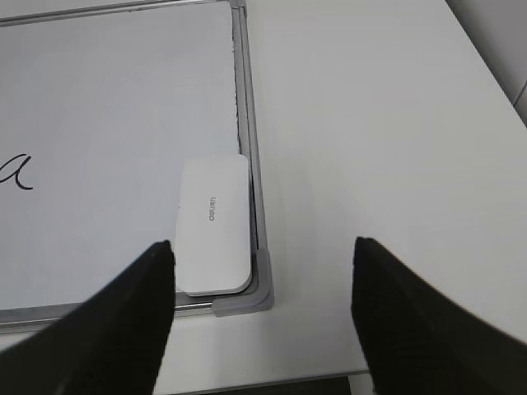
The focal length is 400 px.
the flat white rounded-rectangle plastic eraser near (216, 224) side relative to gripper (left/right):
Left
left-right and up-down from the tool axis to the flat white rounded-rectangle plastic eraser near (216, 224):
33 mm left, 92 mm down
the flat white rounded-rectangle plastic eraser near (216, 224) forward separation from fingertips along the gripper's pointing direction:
183 mm
